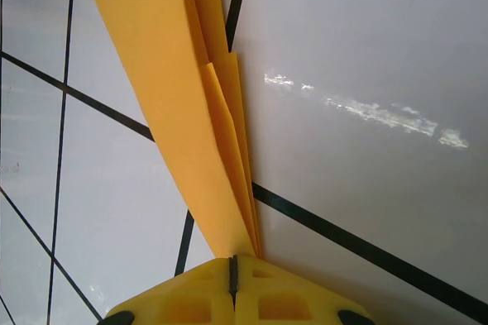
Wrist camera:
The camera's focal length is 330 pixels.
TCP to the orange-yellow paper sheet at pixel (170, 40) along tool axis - 3.1 cm
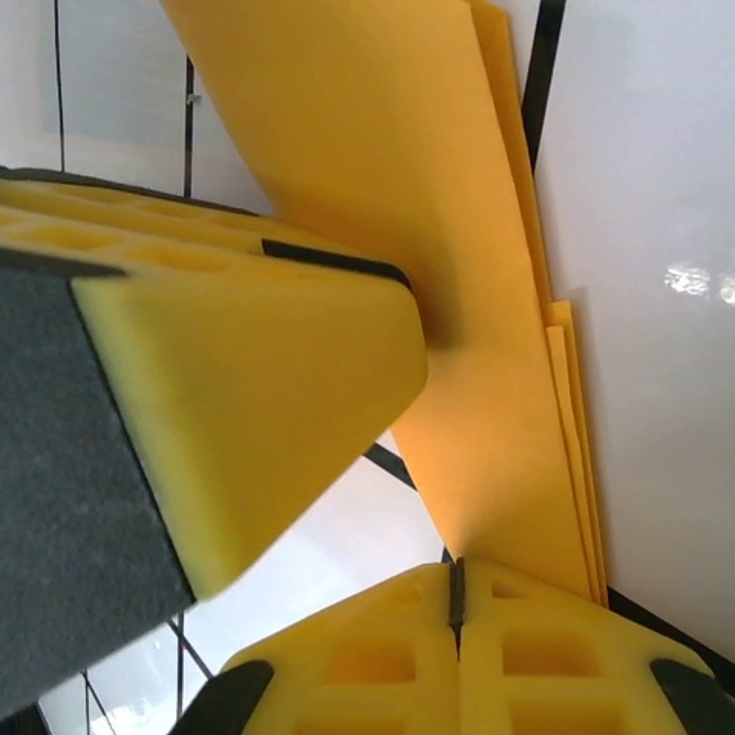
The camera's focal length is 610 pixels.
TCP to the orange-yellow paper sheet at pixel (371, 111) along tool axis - 3.1 cm
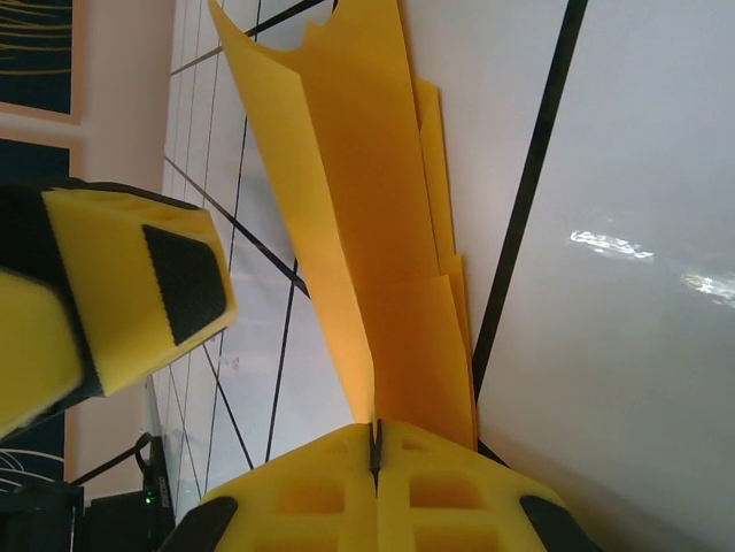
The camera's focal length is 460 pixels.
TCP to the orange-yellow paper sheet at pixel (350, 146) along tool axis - 4.6 cm
